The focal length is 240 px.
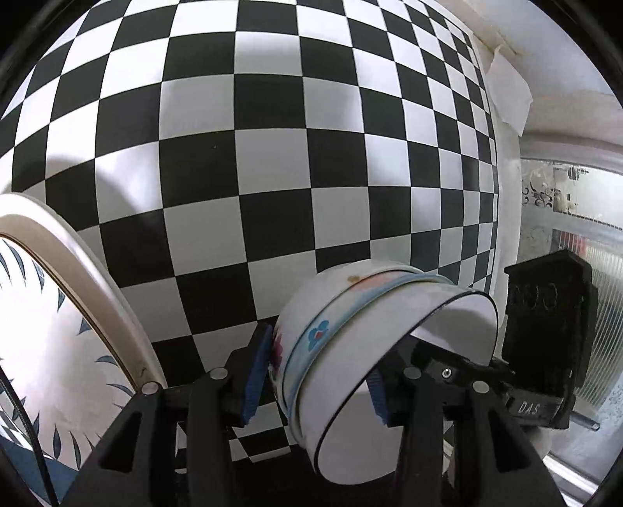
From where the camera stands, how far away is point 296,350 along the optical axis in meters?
0.092

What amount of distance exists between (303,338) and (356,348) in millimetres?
26

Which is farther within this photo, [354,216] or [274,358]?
[354,216]

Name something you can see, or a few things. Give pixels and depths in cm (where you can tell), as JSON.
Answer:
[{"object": "black-and-white checkered tabletop", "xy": [273, 156], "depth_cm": 12.8}, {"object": "white plate", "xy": [58, 351]}]

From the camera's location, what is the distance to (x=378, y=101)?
0.478ft

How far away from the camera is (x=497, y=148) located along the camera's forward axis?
0.767 ft

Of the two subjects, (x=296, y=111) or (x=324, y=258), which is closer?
(x=296, y=111)

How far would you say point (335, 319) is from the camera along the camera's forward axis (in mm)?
87

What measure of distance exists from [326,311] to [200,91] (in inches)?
5.42

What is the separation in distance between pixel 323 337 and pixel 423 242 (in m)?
0.155

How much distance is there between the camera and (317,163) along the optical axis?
0.140 meters

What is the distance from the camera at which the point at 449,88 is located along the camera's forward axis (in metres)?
0.173

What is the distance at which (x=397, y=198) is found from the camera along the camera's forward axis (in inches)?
6.84

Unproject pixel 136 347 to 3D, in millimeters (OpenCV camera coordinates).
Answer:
(-78, 36, 79)

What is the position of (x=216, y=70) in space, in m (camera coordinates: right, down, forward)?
(-0.058, -0.115, 0.097)

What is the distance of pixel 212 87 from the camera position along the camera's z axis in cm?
10.1

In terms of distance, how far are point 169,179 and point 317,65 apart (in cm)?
12.2

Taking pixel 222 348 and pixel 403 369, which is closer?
pixel 403 369
